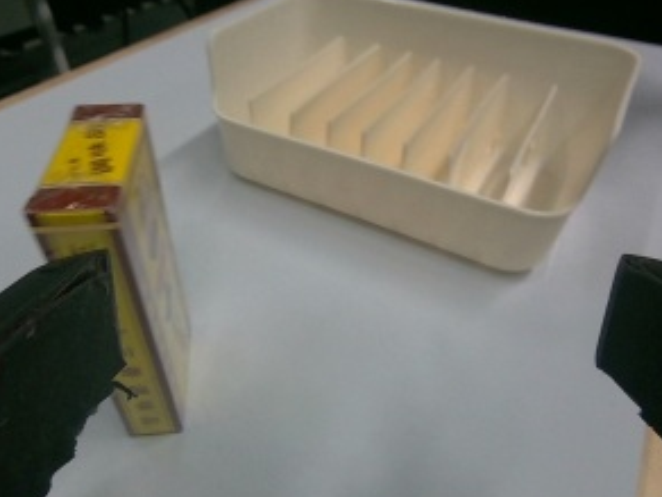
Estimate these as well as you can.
- Is the spot at pixel (x=218, y=216) nearer the camera than the spot at pixel (x=456, y=316), or is it the reverse?
= spot at pixel (x=456, y=316)
- Who's closer to the camera, the spot at pixel (x=579, y=166) or the spot at pixel (x=300, y=14)?
= spot at pixel (x=579, y=166)
- Calculate the distance from the spot at pixel (x=284, y=35) to the spot at pixel (x=524, y=91). Measure in centimeters. Number only.
= 17.5
- distance camera the spot at pixel (x=284, y=35)
Measure in centimeters. Number only.
= 36.3
- Which is nearest the camera out of the spot at pixel (x=128, y=214) and the spot at pixel (x=524, y=91)?
= spot at pixel (x=128, y=214)
- Not the pixel distance, the real one: how far is the spot at pixel (x=300, y=14) from the spot at pixel (x=218, y=216) in centimeters? Number only.
= 17.2
- Measure how far the spot at pixel (x=579, y=166) and the spot at pixel (x=456, y=316) are from each other. Measure in centimeters. Number only.
= 11.9
